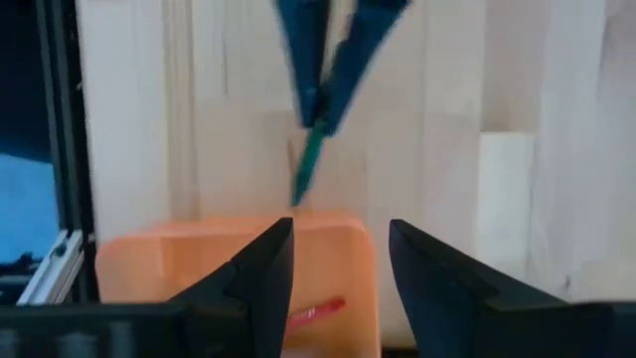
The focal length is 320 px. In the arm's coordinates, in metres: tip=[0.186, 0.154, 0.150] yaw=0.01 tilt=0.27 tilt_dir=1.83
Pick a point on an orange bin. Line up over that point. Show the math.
Orange bin: pixel (153, 262)
Spot straight below the gripper: (342, 179)
Offset right in the picture ~ -0.160 m
Offset up in the picture ~ -0.071 m
Picture right, in the arm's axes = (cos(yaw), sin(yaw)) = (cos(0.01), sin(0.01)) = (1.000, 0.010)
Picture up, in the arm's axes = (-sin(yaw), cos(yaw)) = (-0.010, 1.000)
Move = offset right * picture right + offset up * picture up = -0.160 * (1.000, 0.010) + (-0.071) * (-0.010, 1.000) = (-0.159, -0.073) m
Target = tip + move = (0.186, 0.154) + (-0.159, -0.073) = (0.027, 0.081) m
Length of the move = sqrt((-0.159)**2 + (-0.073)**2) = 0.175 m
Already lined up (within 0.02 m)? 0.175 >= 0.02, so no
